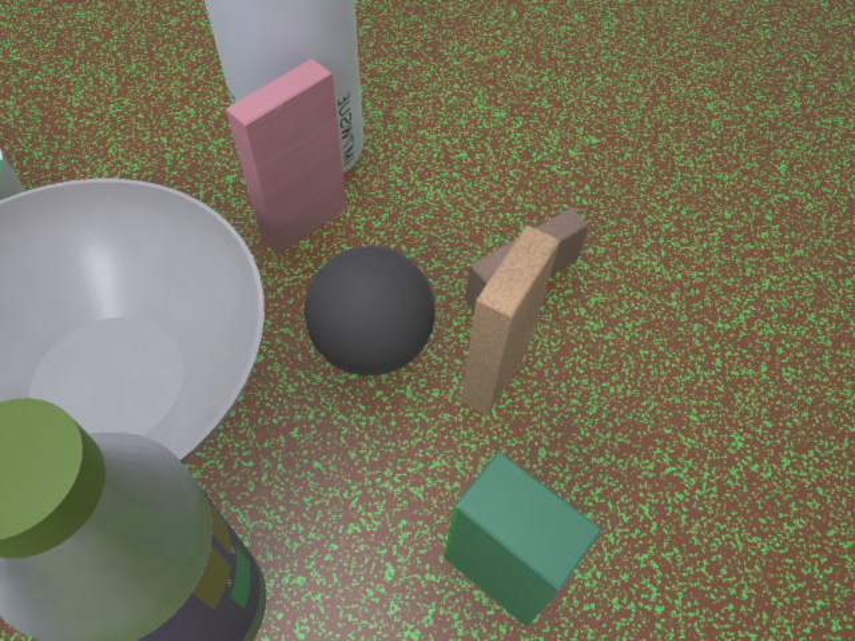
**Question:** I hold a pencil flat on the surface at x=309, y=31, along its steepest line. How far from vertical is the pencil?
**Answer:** 0°

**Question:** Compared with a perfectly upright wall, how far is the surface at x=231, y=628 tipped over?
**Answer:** 0°

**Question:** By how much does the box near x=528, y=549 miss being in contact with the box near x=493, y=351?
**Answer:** 0.043 m

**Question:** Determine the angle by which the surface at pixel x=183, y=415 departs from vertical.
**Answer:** 52°

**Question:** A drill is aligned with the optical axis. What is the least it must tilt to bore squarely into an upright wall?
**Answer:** 58°

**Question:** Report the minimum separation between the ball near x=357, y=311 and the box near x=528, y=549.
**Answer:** 0.065 m

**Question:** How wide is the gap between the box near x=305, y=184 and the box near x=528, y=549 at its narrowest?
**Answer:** 0.162 m

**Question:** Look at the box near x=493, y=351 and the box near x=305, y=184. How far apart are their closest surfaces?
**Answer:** 0.110 m

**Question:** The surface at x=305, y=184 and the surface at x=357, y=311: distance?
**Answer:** 0.088 m

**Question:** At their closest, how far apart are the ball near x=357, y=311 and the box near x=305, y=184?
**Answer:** 0.042 m

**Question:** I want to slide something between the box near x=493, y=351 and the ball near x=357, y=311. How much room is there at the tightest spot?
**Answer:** 0.022 m

